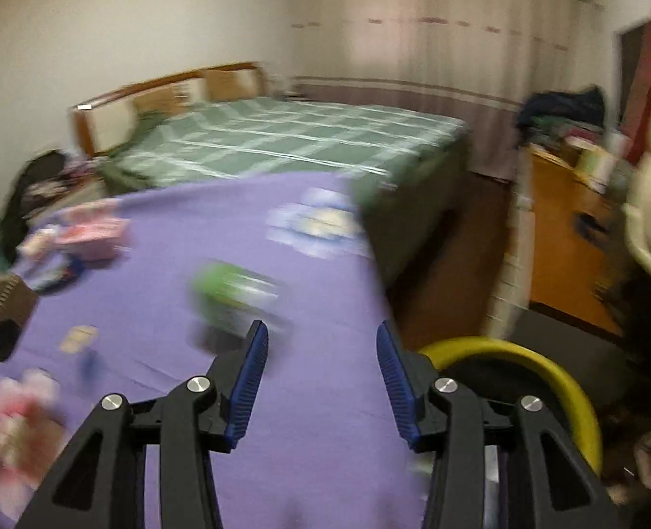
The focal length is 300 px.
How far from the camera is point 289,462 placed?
0.524 feet

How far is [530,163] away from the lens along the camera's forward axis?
1171mm

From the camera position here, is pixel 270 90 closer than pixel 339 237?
No

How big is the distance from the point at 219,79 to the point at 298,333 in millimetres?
2730

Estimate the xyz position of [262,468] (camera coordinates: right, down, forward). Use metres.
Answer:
(-0.040, 0.131, 0.156)

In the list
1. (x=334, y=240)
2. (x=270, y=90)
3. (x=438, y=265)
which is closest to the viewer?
(x=334, y=240)

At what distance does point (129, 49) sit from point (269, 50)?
61.96 inches

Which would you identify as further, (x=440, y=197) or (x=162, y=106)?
(x=162, y=106)

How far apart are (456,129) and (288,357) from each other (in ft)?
5.967

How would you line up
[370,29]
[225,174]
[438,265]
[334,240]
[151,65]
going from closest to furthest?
[334,240]
[225,174]
[438,265]
[151,65]
[370,29]

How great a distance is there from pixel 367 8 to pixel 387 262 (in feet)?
9.265

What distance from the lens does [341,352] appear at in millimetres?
231

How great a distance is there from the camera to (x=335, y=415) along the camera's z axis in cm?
18.8

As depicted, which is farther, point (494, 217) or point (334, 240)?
point (494, 217)

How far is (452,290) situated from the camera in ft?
4.537

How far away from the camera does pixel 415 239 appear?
1.206 m

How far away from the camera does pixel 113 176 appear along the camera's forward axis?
1380mm

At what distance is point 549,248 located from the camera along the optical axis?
0.619m

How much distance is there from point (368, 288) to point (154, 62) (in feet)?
8.712

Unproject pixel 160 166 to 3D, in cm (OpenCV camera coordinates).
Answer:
(-78.0, -45.9, 120.2)

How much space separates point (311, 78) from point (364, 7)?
106.2 centimetres

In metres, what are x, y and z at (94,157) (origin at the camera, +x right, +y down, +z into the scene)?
(-1.721, -0.781, 1.608)

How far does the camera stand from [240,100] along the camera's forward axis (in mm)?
2234
